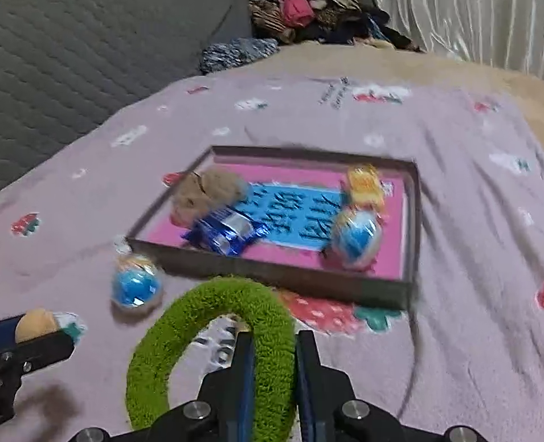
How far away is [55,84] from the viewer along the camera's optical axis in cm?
72.7

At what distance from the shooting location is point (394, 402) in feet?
0.69

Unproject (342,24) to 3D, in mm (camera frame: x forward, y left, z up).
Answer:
(1687, -376, 1090)

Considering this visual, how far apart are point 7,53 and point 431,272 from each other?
3.093ft

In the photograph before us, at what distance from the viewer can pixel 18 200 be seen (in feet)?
1.67

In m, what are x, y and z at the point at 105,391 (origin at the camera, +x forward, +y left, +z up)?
(0.238, 0.138, -0.136)

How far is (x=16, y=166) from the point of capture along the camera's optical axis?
647mm

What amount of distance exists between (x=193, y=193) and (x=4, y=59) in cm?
66.0

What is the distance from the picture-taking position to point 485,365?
221 millimetres

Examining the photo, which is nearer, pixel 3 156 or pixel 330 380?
pixel 330 380

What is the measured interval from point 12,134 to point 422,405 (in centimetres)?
89.3

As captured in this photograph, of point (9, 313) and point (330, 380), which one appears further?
point (9, 313)

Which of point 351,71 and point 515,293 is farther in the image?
point 351,71

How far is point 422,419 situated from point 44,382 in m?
0.31

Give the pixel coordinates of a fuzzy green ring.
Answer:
[190, 338]

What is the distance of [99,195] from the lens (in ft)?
1.65

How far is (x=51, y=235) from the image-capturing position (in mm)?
426

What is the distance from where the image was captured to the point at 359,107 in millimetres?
689
